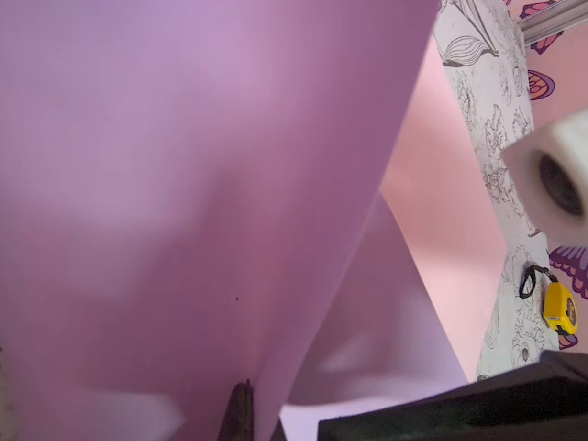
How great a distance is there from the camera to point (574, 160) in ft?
0.268

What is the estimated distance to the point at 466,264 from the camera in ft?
1.109

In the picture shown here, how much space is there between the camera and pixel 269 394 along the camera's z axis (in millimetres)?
85

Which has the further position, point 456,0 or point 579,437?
point 456,0

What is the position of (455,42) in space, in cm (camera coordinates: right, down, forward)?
(18.0, -18.9, 39.5)

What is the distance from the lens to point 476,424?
0.103 metres

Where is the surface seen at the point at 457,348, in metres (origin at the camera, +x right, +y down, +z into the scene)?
(0.138, 0.104, 0.300)

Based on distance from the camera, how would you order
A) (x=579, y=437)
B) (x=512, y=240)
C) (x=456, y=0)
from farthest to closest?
(x=512, y=240) > (x=456, y=0) > (x=579, y=437)

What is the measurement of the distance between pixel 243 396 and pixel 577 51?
0.817 metres

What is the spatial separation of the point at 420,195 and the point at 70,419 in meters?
0.272

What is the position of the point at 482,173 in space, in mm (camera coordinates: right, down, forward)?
(211, -50, 401)

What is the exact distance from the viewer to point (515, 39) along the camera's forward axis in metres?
0.602

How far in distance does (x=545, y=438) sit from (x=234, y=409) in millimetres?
74

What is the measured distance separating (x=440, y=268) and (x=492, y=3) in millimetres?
448

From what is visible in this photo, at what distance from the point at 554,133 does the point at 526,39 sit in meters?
0.773

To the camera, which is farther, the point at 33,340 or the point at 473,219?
the point at 473,219

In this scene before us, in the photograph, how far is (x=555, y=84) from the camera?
2.152 ft

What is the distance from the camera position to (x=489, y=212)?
0.403 metres

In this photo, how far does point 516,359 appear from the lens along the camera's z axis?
40.5cm

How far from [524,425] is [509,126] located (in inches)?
20.22

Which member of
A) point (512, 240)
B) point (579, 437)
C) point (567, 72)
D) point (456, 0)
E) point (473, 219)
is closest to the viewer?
point (579, 437)

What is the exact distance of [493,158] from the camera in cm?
43.9
